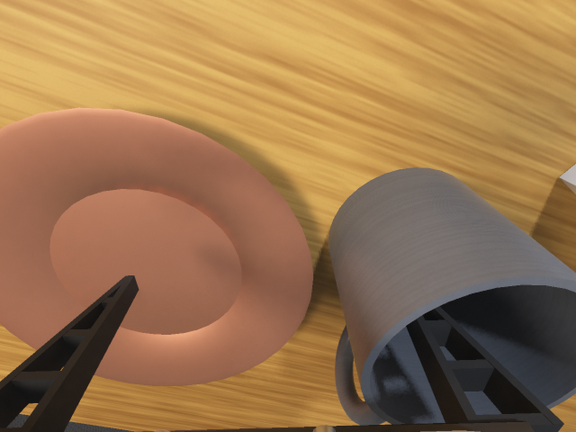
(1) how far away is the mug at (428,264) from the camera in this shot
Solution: ~9.6 cm
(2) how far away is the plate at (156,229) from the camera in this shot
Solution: ~16.0 cm
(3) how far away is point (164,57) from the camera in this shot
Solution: ~12.5 cm
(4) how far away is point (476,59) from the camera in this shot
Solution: ~12.8 cm
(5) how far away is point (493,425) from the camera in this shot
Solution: ~7.3 cm
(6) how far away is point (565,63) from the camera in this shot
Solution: ~13.0 cm
